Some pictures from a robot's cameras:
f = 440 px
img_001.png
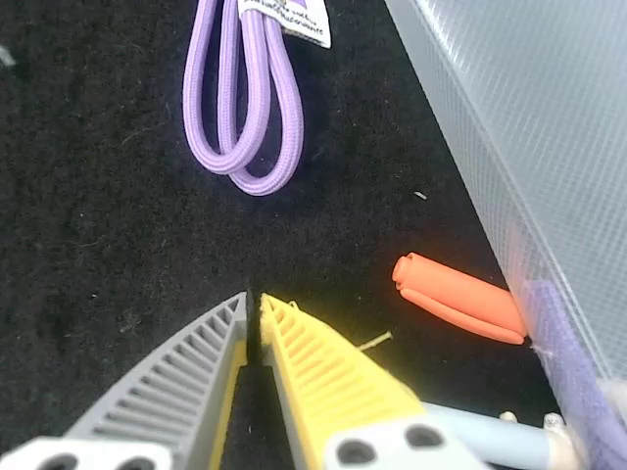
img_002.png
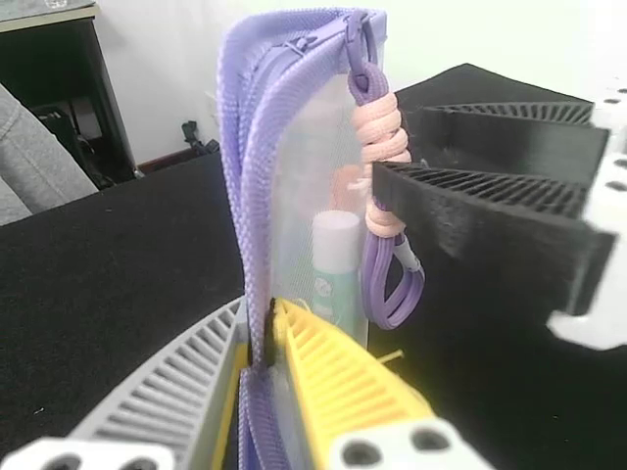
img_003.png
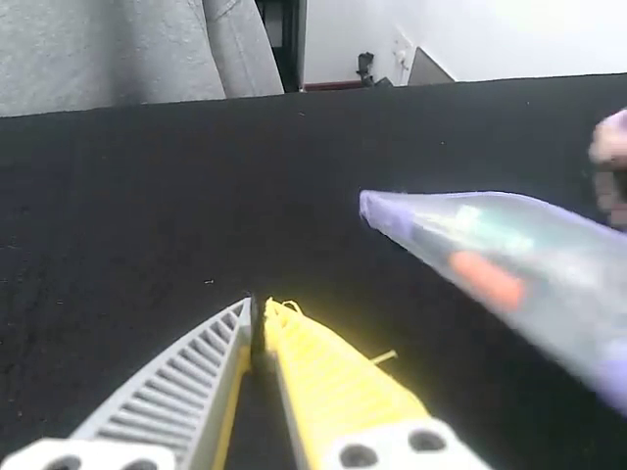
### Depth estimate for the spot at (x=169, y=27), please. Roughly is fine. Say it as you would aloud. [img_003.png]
Forty-seven centimetres.

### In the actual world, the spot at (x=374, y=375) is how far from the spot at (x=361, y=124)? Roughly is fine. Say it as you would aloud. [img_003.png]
Thirty-five centimetres.

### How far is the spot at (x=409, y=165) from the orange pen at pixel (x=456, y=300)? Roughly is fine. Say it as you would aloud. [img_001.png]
Four centimetres.

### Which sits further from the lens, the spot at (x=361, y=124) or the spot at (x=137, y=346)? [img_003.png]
The spot at (x=361, y=124).

